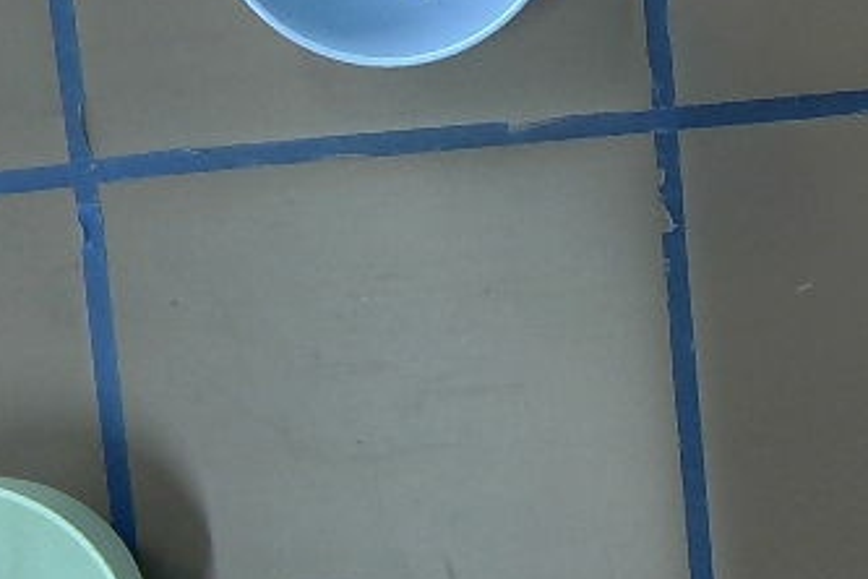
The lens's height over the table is 49.8 centimetres.
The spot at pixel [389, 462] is 0.0 centimetres above the table.
